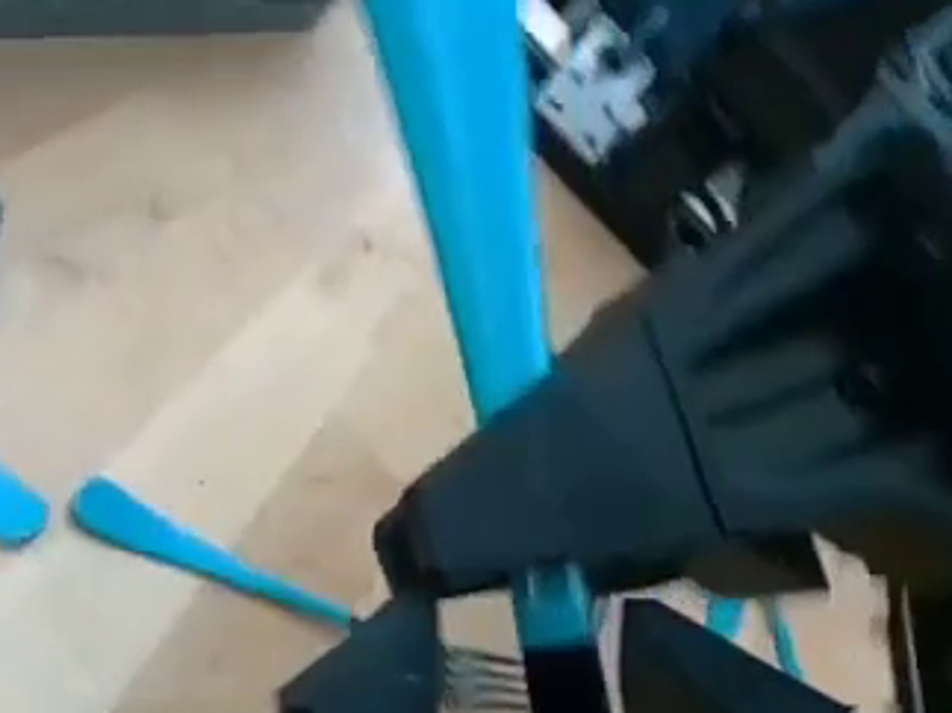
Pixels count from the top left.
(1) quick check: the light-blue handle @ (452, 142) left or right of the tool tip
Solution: left
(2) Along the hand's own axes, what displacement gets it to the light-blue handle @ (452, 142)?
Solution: 1.0 cm to the left, 5.4 cm up and 0.7 cm forward
